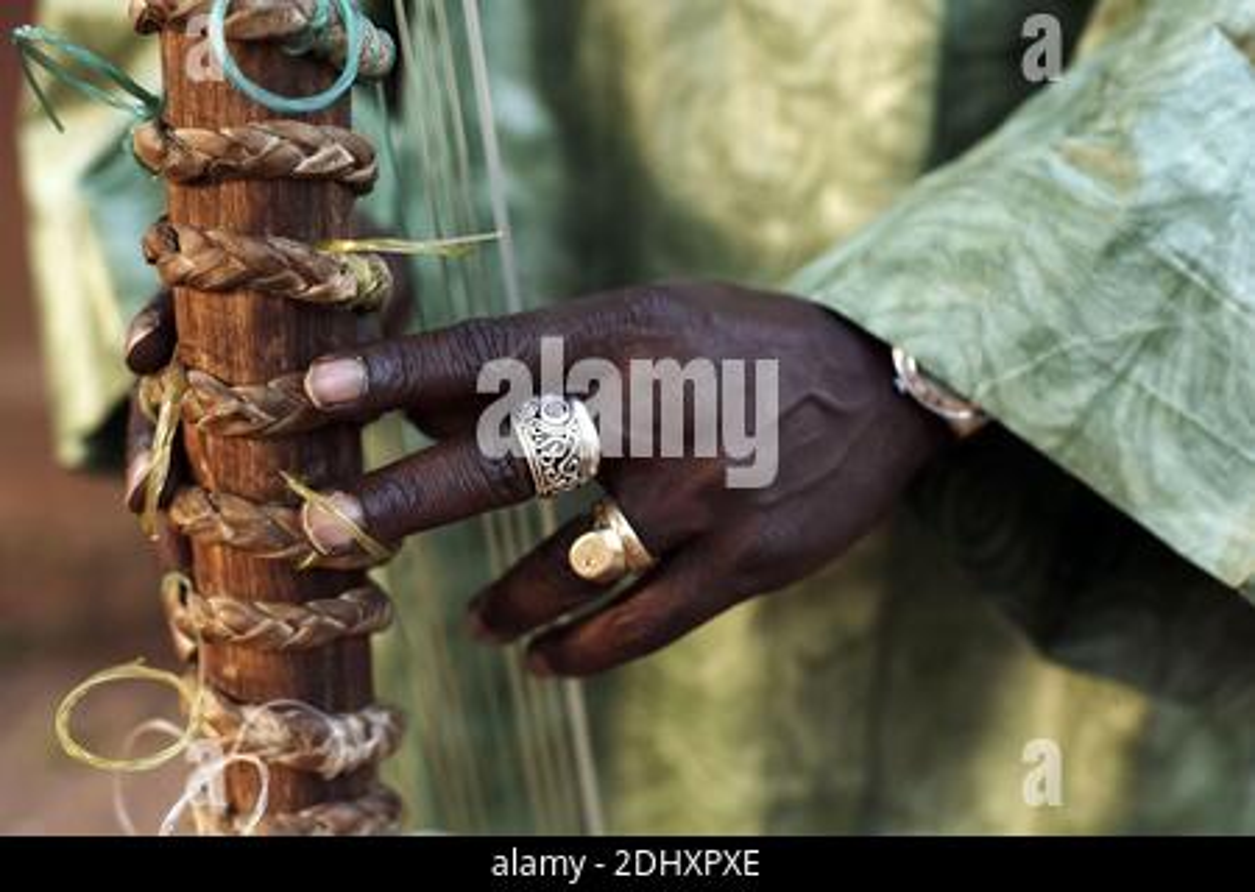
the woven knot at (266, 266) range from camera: 60.1 cm
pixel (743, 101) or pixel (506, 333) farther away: pixel (743, 101)
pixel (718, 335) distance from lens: 67.8 cm
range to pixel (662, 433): 66.4 cm
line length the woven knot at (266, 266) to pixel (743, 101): 29.2 cm
